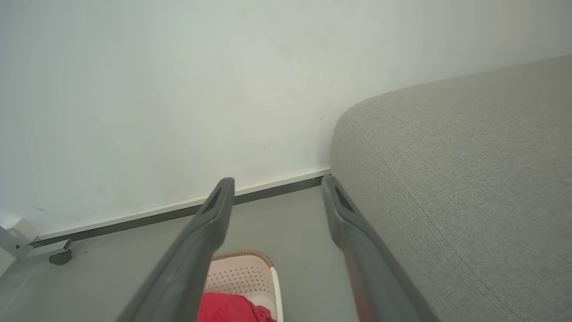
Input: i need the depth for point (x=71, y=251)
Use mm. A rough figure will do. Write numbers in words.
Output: Eight hundred four millimetres.
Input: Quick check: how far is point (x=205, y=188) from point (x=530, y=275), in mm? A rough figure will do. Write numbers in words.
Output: Seven hundred eighty-two millimetres.
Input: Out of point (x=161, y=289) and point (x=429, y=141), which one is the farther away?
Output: Point (x=429, y=141).
